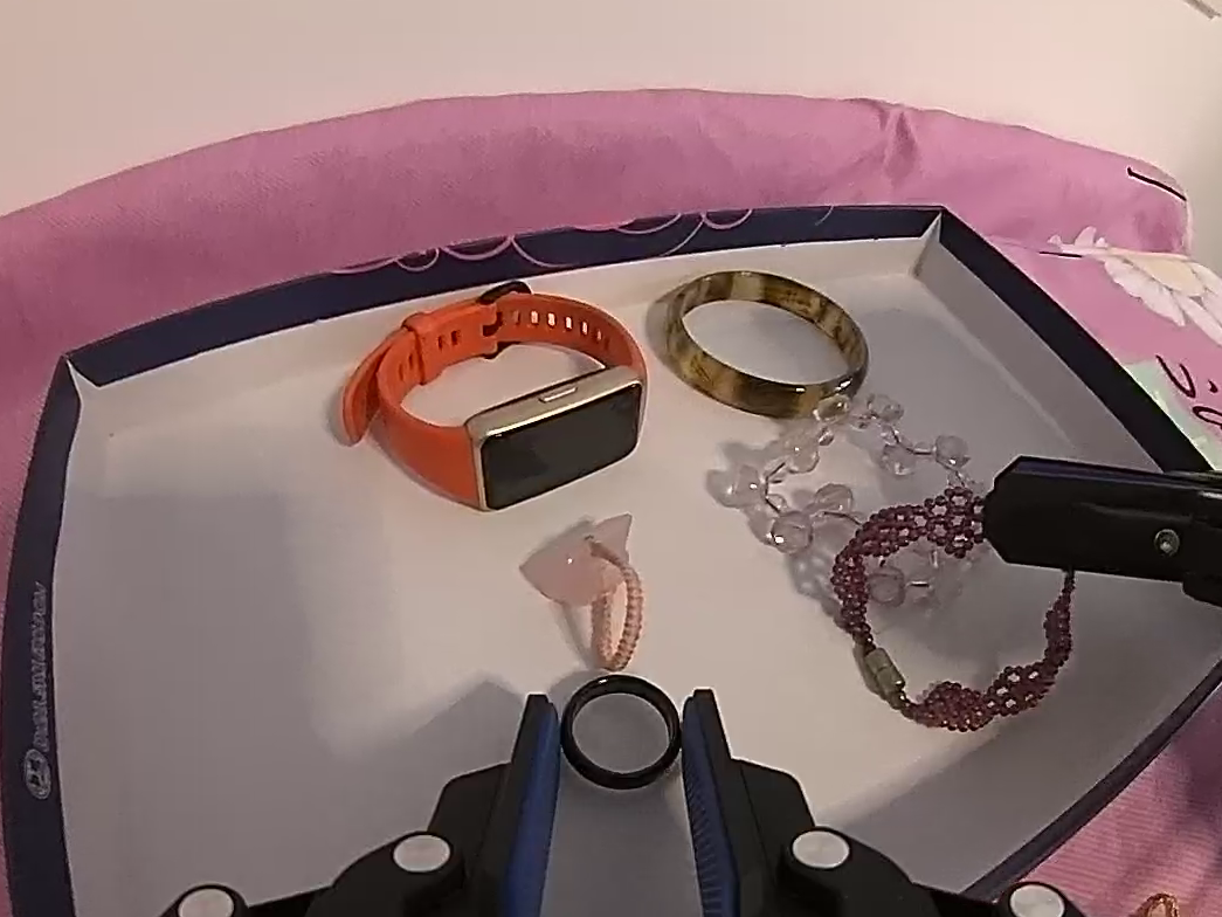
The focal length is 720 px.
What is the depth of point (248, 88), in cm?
19.1
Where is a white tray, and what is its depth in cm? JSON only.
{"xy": [261, 641], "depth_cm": 13.4}
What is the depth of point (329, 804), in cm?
11.7
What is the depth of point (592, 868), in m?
0.12
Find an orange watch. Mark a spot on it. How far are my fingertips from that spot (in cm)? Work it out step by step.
Where the fingertips would meet: at (614, 720), depth ≈ 13.1 cm
Orange watch: at (515, 450), depth ≈ 15.0 cm
Ahead = object depth - fingertip depth = 15.0 - 13.1 = 1.9 cm
Right of the fingertips ≈ -2.1 cm
Down from the fingertips ≈ -5.2 cm
Straight-line distance = sqrt(ahead^2 + right^2 + down^2) = sqrt(1.9^2 + (-2.1)^2 + (-5.2)^2) = 5.9 cm
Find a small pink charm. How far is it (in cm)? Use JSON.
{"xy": [586, 566], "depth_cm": 15.1}
